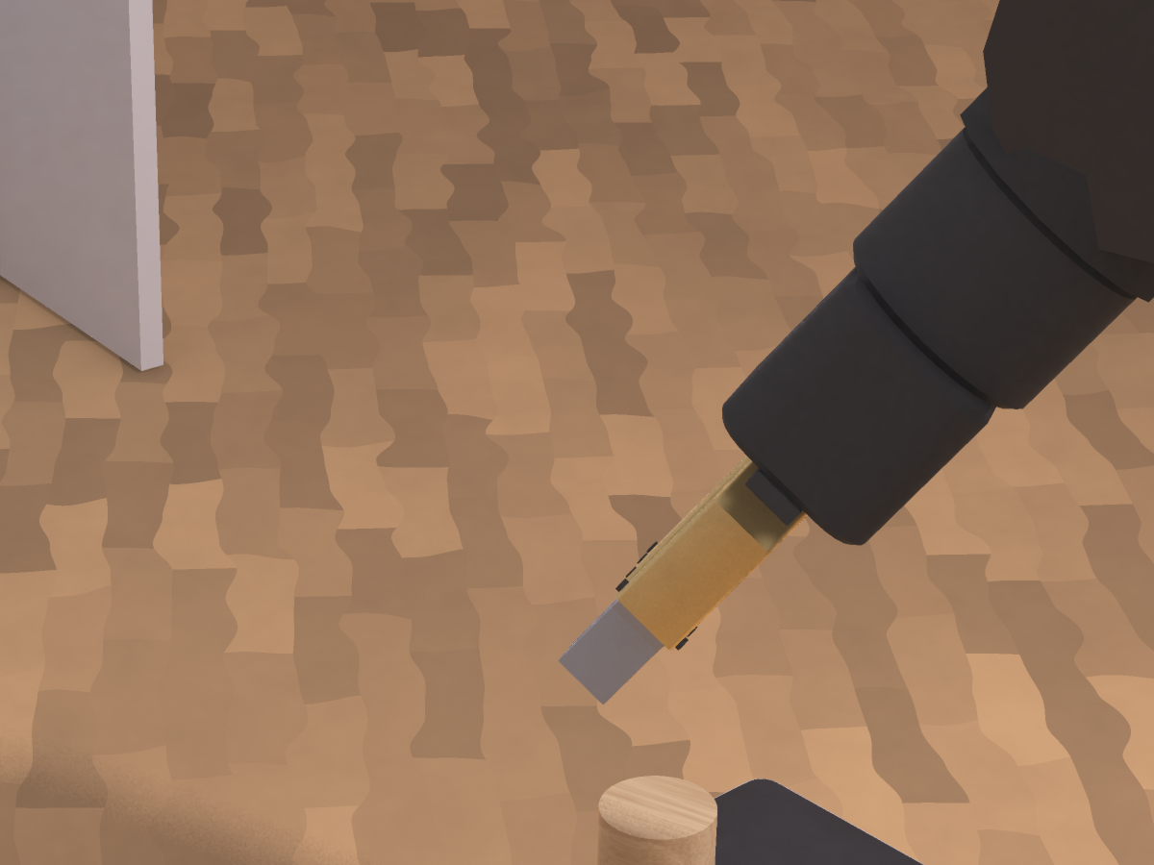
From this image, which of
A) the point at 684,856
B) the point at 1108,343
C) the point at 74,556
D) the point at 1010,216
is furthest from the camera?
the point at 1108,343

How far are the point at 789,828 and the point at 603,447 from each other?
1.264 feet

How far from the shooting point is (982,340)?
3.281ft

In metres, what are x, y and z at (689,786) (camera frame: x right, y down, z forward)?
(0.045, 0.140, 1.368)

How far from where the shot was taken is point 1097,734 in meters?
1.562

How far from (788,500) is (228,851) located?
1.699 ft

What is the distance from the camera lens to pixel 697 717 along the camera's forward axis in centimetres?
156.7

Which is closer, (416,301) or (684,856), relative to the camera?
(684,856)

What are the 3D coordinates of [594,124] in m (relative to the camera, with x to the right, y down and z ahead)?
(0.011, -0.199, 2.232)

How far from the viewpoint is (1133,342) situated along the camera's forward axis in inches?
76.65

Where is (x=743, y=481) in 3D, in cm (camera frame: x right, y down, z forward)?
(5.0, 1.4, 103.4)

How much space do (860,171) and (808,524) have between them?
483mm

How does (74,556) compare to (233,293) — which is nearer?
(74,556)

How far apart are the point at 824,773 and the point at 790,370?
0.549m

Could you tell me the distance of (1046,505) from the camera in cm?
176.4

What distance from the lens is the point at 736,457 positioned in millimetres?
1804

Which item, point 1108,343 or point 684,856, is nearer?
point 684,856

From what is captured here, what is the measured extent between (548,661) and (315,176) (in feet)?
2.009

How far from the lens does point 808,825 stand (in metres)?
1.473

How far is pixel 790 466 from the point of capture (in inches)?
39.73

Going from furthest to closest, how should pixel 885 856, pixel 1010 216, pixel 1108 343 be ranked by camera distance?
pixel 1108 343, pixel 885 856, pixel 1010 216

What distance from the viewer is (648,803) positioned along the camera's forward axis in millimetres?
1356

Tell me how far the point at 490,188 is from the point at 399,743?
65.6 centimetres
